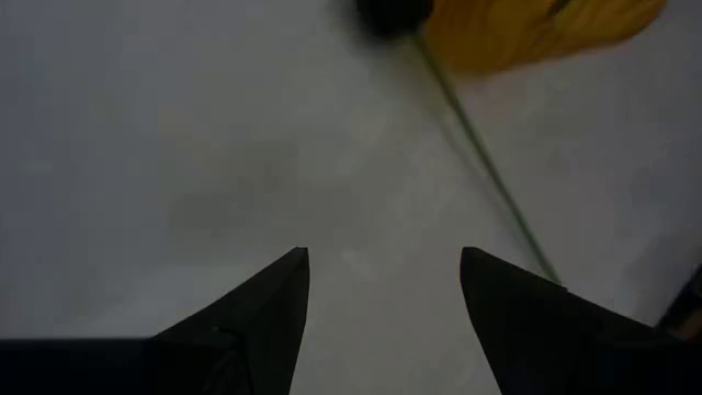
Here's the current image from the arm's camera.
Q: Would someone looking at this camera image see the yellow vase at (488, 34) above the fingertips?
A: Yes.
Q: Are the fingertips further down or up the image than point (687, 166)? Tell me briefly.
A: The fingertips are further down in the image.
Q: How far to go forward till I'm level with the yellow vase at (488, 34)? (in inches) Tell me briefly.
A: 2.4 inches from the fingertips.
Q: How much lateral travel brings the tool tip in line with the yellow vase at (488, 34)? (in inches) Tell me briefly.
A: Best guess: 1.8 inches to the right.
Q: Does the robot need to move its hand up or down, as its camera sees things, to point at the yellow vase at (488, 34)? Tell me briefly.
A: Up, in the camera frame.
